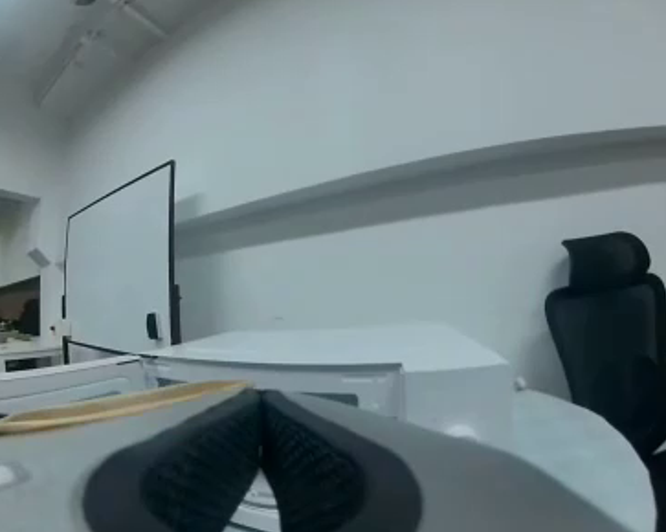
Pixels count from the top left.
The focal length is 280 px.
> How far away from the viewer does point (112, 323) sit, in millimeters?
Approx. 1114 mm.
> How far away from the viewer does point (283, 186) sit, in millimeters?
Approx. 1051 mm.
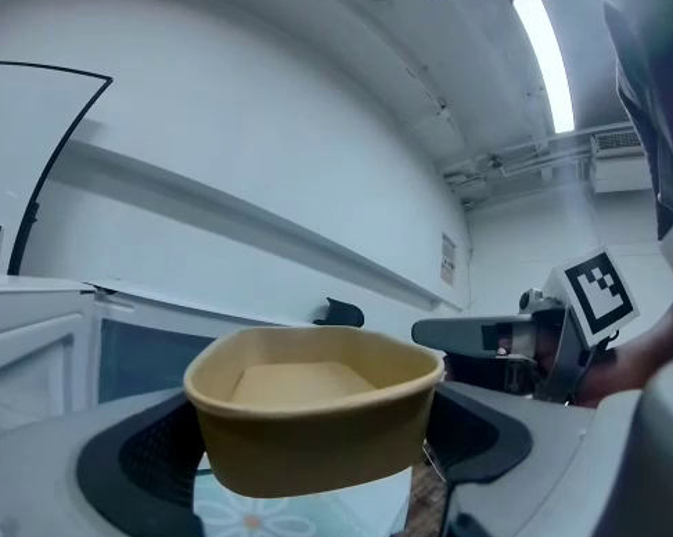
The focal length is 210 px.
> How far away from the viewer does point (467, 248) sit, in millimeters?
Approx. 2806 mm.
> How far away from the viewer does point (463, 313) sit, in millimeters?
Approx. 2618 mm.
